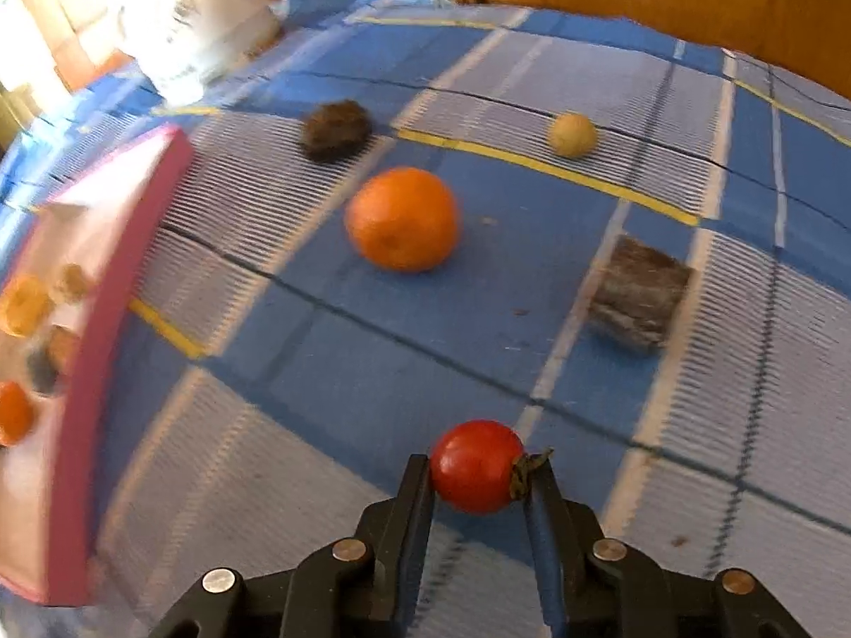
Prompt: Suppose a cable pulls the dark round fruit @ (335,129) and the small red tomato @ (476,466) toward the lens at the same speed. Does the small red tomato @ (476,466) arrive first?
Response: yes

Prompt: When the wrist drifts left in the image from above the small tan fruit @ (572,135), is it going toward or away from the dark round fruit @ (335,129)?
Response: toward

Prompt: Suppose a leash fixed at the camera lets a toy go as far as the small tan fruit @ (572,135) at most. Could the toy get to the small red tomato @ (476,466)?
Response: yes

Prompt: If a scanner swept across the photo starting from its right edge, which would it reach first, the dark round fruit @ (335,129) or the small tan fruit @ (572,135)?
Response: the small tan fruit

